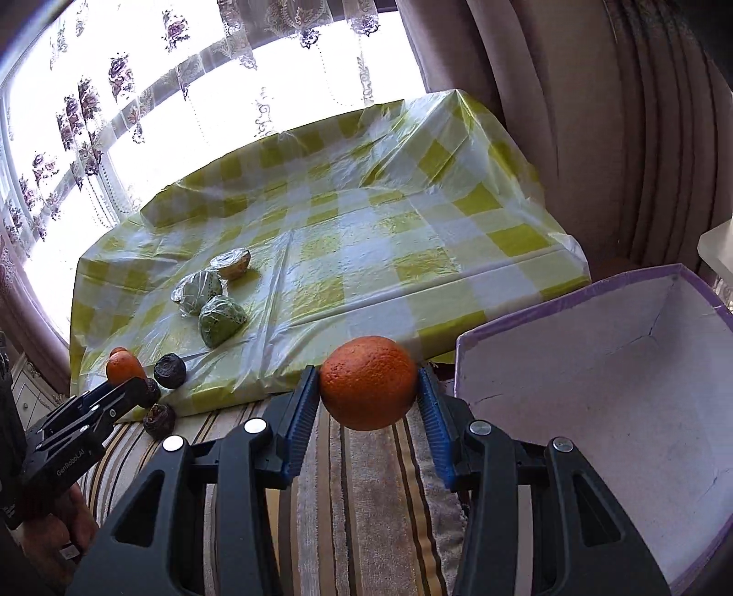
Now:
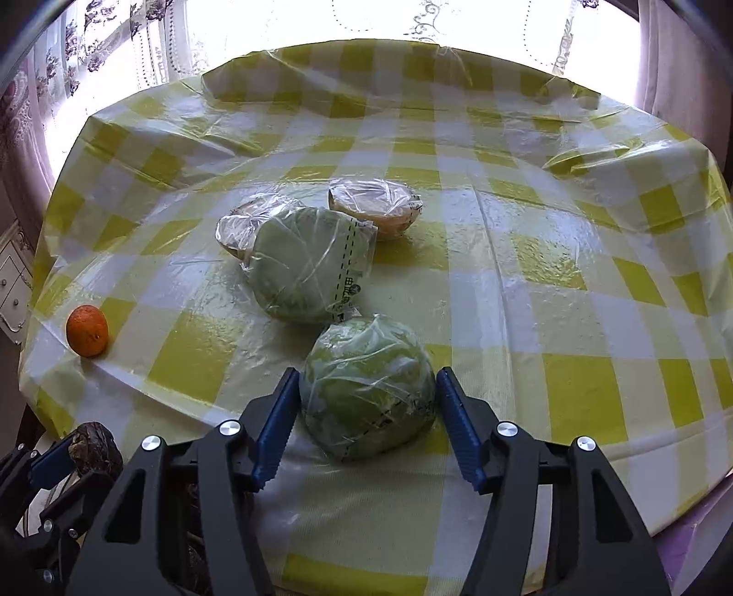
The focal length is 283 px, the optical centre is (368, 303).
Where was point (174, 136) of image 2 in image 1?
[138, 260]
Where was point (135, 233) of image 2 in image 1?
[132, 321]
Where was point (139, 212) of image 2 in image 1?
[131, 310]
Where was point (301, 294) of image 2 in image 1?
[199, 301]
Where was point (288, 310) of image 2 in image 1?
[196, 309]
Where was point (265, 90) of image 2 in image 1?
[183, 211]
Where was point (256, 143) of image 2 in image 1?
[187, 250]
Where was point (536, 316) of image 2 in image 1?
[299, 275]
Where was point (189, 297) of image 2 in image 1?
[166, 330]
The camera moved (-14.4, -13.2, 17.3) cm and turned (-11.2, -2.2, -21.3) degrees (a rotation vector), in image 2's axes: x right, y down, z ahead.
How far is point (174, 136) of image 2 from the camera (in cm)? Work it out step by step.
Same point in image 1: (138, 260)
Lens distortion: too large to triangulate
Depth by eye ≈ 27.9 cm
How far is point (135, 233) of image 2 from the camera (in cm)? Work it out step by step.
Same point in image 1: (132, 321)
Lens distortion: too large to triangulate
Depth by eye ≈ 24.0 cm
